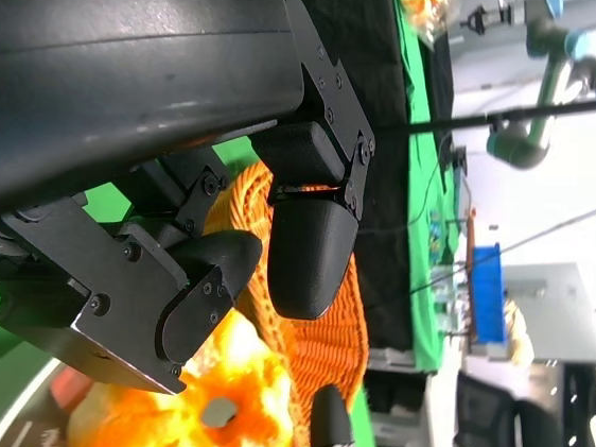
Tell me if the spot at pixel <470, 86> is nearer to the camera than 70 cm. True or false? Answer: false
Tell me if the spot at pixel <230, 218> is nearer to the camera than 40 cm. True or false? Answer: true
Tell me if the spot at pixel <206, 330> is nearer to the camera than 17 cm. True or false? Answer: true
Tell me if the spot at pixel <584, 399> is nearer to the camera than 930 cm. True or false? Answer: true
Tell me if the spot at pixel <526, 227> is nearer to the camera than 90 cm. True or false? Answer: false
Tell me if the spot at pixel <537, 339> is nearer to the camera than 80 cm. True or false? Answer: false
